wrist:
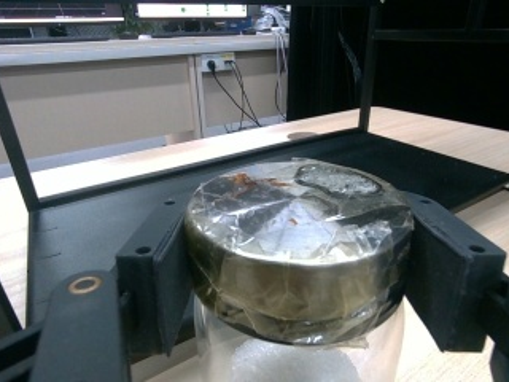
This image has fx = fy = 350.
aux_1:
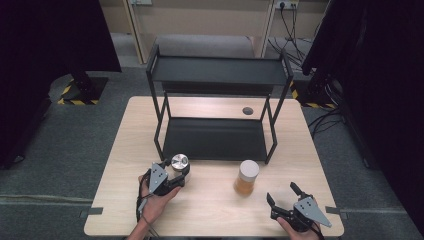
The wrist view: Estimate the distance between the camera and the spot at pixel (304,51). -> 1.49 m
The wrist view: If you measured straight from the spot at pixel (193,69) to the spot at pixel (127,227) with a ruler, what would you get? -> 1.35 m
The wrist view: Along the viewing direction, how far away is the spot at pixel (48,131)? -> 1.34 m
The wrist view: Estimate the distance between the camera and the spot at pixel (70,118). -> 1.37 m
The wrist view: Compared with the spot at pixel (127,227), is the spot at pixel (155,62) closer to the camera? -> no
